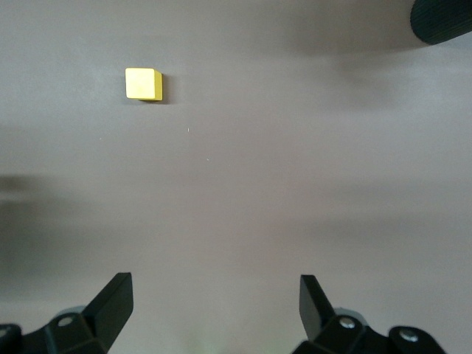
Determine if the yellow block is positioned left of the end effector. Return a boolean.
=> true
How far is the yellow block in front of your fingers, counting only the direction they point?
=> 0.346 meters forward.
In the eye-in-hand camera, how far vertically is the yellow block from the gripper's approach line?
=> Go 0.187 meters up.
